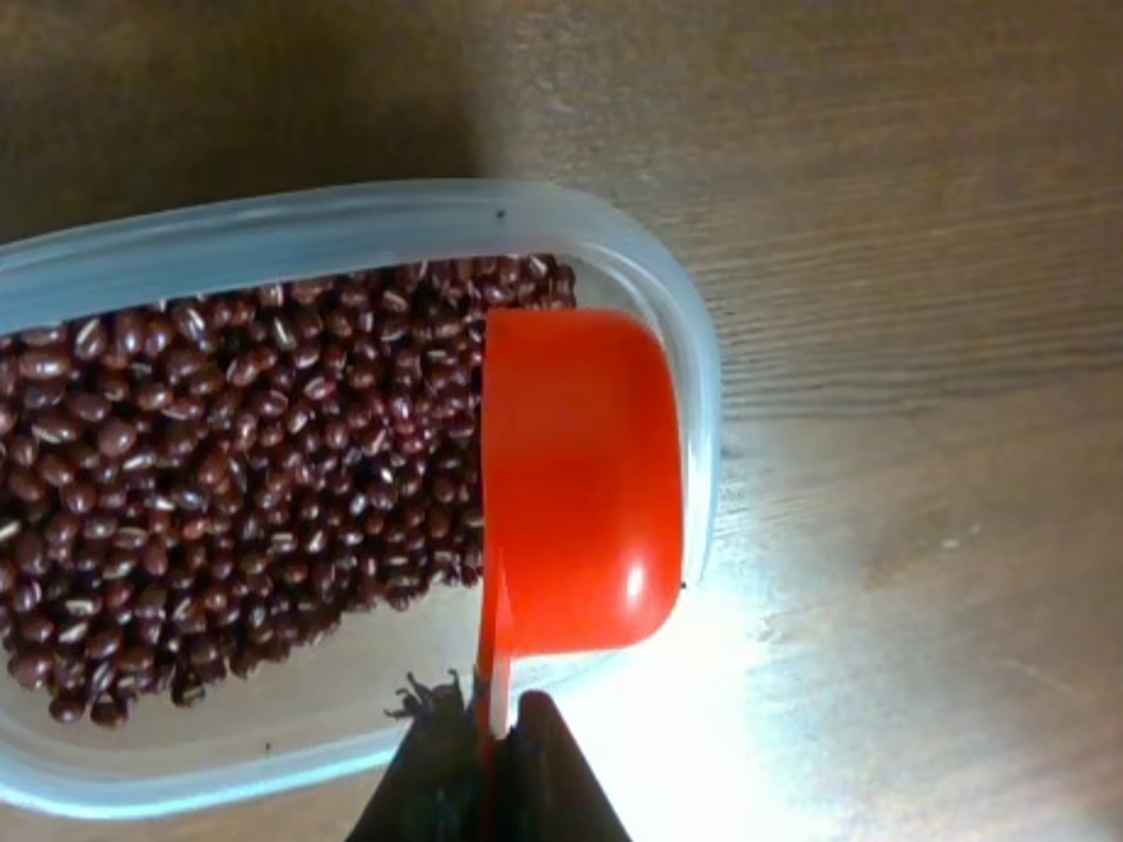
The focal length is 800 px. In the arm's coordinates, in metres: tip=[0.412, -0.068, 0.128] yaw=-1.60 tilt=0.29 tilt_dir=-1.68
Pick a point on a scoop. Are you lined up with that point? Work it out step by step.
Scoop: pixel (584, 462)
Going straight down, the gripper lands at: (383, 412)
Gap right in the picture ≈ 0.018 m
Gap up in the picture ≈ 0.022 m, ignoring height (the point only appears below the landing spot because of the viewpoint)
Picture right, in the arm's axes = (cos(yaw), sin(yaw)) = (cos(-1.60), sin(-1.60)) = (-0.029, -1.000)
Picture up, in the arm's axes = (-sin(yaw), cos(yaw)) = (1.000, -0.029)
Move = gap right × picture right + gap up × picture up = 0.018 × (-0.029, -1.000) + 0.022 × (1.000, -0.029) = (0.021, -0.019) m
New position = tip + move = (0.412, -0.068) + (0.021, -0.019) = (0.433, -0.087) m
Length of the move = √(0.021² + (-0.019)²) = 0.028 m
Lined up (within 0.02 m)? 0.028 ≥ 0.02, so no
